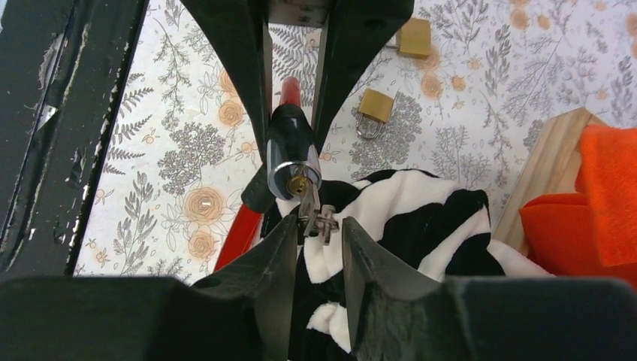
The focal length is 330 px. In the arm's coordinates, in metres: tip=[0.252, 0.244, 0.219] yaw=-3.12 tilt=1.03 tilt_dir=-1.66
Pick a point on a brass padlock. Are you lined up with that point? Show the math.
Brass padlock: at (377, 103)
Going straight down, the gripper lands at: (319, 224)
Offset right in the picture ≈ 0.103 m
Offset up in the picture ≈ 0.145 m
Picture right, in the arm's axes = (cos(yaw), sin(yaw)) = (cos(-3.12), sin(-3.12)) = (-1.000, -0.022)
Picture up, in the arm's axes = (-sin(yaw), cos(yaw)) = (0.022, -1.000)
Move = offset right * picture right + offset up * picture up = 0.103 * (-1.000, -0.022) + 0.145 * (0.022, -1.000) = (-0.100, -0.147) m
Target = tip + move = (0.252, 0.244) + (-0.100, -0.147) = (0.152, 0.097) m
Distance to move = sqrt((-0.100)^2 + (-0.147)^2) = 0.178 m
Lined up (within 0.02 m)? 0.178 >= 0.02, so no
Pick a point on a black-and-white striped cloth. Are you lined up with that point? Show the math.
Black-and-white striped cloth: at (423, 216)
Going straight down, the gripper lands at: (319, 224)
Offset right in the picture ≈ 0.116 m
Offset up in the picture ≈ 0.008 m
Picture right, in the arm's axes = (cos(yaw), sin(yaw)) = (cos(-3.12), sin(-3.12)) = (-1.000, -0.022)
Picture up, in the arm's axes = (-sin(yaw), cos(yaw)) = (0.022, -1.000)
Move = offset right * picture right + offset up * picture up = 0.116 * (-1.000, -0.022) + 0.008 * (0.022, -1.000) = (-0.116, -0.011) m
Target = tip + move = (0.252, 0.244) + (-0.116, -0.011) = (0.136, 0.233) m
Distance to move = sqrt((-0.116)^2 + (-0.011)^2) = 0.117 m
Lined up (within 0.02 m)? 0.117 >= 0.02, so no
